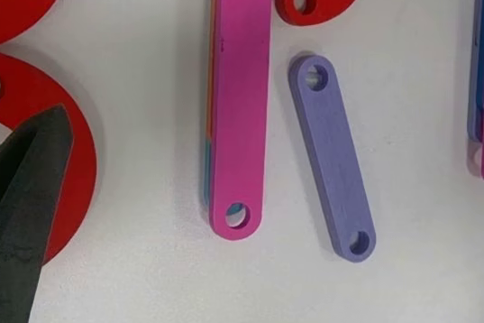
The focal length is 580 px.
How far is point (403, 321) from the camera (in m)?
0.27
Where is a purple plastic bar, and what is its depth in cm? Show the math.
Location: (315, 84)
Edges: (307, 56), (358, 261)
Span in the image = sqrt((358 - 307)**2 + (261 - 56)**2) = 211 px
Actual span ~ 8.6 cm
Depth = focal length * actual span / span in the image = 580 * 8.6 / 211 = 23.6 cm
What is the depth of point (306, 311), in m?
0.24
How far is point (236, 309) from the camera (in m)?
0.23
